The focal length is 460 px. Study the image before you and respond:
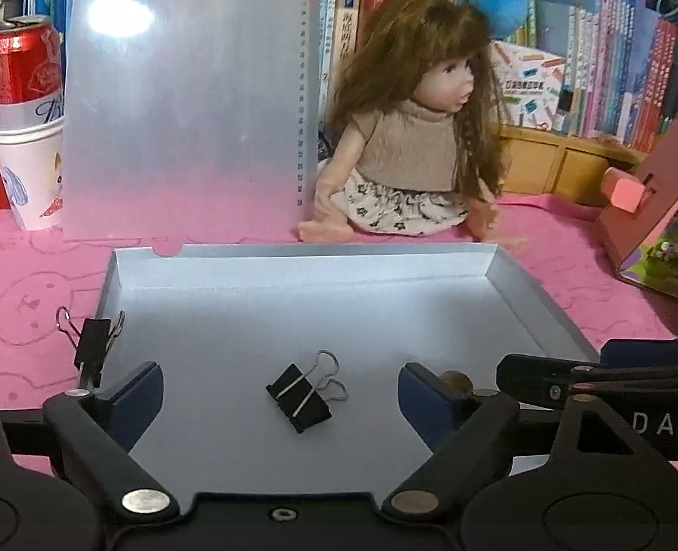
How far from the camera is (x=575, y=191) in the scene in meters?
0.551

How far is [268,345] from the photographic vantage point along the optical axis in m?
0.272

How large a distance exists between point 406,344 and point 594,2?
0.505m

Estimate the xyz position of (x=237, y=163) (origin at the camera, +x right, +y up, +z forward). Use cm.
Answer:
(-8.4, 9.5, 37.4)

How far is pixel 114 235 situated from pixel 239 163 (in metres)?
0.122

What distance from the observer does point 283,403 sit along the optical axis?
233 mm

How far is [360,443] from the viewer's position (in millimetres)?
227

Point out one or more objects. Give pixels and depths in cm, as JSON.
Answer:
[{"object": "shallow white tray", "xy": [299, 271], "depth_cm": 31.9}, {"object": "pink box", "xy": [667, 191], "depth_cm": 37.8}, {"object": "black binder clip", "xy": [305, 394], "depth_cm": 23.2}, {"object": "translucent clipboard", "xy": [188, 74], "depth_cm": 34.3}, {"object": "red can", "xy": [23, 68], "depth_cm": 25.1}]

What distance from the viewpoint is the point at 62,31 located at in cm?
29.6

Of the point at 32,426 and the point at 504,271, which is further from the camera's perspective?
the point at 504,271

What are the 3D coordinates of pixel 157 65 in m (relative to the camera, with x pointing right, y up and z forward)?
(-0.147, 0.175, 0.331)

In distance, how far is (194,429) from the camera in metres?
0.214

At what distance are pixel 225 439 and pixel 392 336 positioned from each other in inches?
5.15

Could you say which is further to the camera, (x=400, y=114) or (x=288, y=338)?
(x=400, y=114)

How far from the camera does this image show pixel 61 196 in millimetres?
317

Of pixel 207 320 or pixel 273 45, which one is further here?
pixel 273 45

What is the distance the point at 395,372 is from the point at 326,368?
0.139 ft

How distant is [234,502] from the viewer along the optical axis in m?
0.061
